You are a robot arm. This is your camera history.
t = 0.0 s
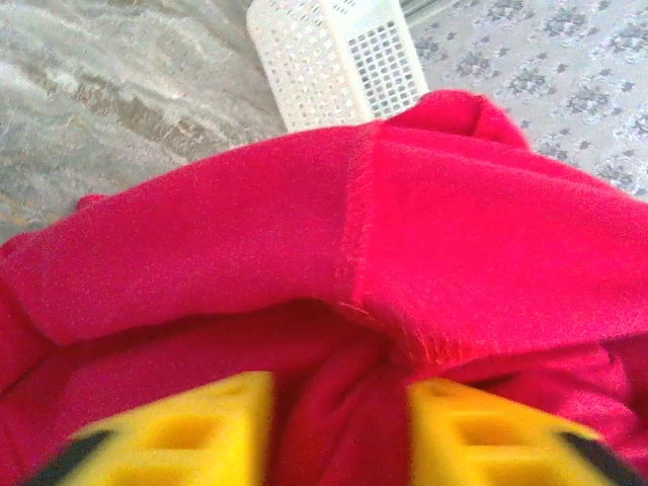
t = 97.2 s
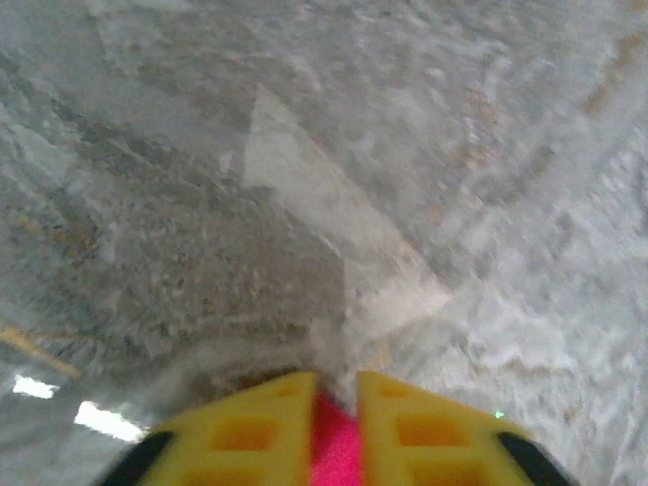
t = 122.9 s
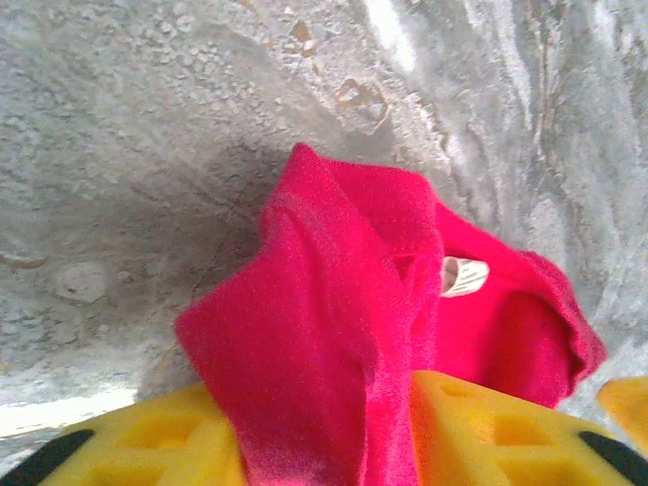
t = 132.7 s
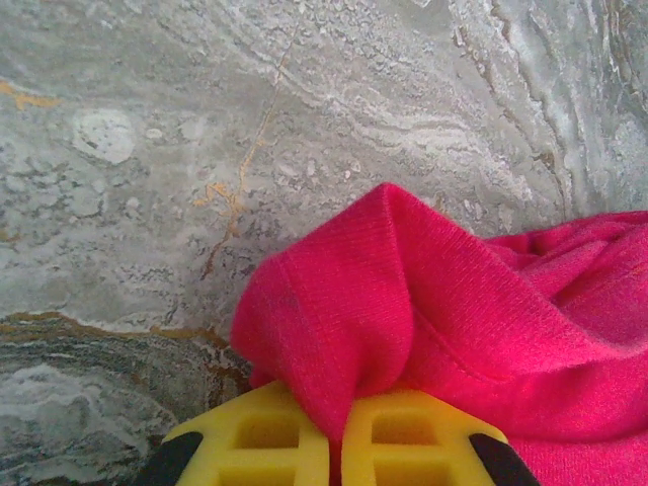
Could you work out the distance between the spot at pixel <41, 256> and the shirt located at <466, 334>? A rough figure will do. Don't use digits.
eight centimetres

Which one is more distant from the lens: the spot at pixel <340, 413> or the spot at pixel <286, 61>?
the spot at pixel <286, 61>

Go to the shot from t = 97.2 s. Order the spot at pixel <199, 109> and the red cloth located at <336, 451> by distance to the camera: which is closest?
the spot at pixel <199, 109>

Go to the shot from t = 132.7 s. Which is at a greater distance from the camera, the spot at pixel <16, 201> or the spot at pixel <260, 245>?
the spot at pixel <260, 245>

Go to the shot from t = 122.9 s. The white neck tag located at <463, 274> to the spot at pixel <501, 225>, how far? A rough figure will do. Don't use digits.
seven centimetres

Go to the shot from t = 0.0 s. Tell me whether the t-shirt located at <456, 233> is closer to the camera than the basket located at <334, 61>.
yep

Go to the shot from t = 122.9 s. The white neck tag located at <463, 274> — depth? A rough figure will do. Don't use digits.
fourteen centimetres

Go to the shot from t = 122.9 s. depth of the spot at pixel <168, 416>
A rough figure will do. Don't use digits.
seven centimetres

